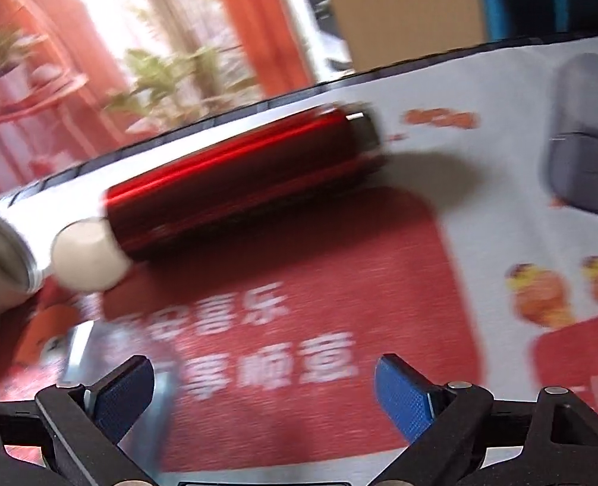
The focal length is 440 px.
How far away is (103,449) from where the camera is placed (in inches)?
2.55

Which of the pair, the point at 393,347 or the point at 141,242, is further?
the point at 141,242

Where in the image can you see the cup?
[161,412]

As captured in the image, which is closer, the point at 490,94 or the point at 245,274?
the point at 245,274

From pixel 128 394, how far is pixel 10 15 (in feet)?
3.27

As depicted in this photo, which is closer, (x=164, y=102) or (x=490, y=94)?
(x=490, y=94)

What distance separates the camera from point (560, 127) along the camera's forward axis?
0.22m

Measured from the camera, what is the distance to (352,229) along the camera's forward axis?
0.951 ft

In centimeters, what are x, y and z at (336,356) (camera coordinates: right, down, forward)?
(2.1, 6.1, 23.6)

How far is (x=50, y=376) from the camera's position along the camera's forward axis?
28.1cm

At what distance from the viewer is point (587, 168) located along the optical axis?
0.22 meters

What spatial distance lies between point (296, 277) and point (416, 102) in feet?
0.63

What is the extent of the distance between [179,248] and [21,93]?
91.1cm

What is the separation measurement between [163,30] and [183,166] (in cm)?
60.5

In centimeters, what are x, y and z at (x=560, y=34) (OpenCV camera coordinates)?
(28.6, -22.6, 38.2)

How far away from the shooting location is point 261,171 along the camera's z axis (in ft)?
0.93

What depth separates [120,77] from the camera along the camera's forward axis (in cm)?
84.9

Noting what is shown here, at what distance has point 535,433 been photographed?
6.9cm
